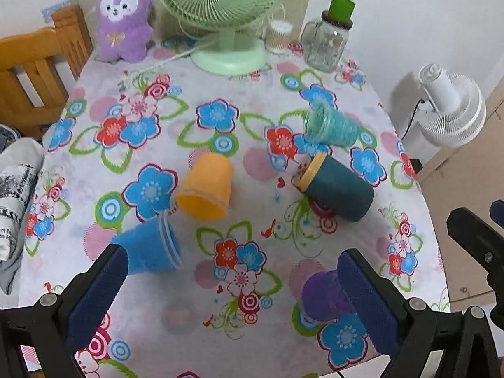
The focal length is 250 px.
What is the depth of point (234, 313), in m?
0.284
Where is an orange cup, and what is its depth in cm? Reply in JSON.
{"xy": [206, 192], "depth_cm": 28.7}
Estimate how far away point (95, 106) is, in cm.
44.1
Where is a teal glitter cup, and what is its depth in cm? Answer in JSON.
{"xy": [331, 128], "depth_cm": 37.8}
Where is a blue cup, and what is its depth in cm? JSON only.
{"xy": [150, 249], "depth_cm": 25.8}
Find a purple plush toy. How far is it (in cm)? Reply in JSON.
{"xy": [124, 15], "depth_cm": 42.3}
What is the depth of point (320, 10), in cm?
53.2
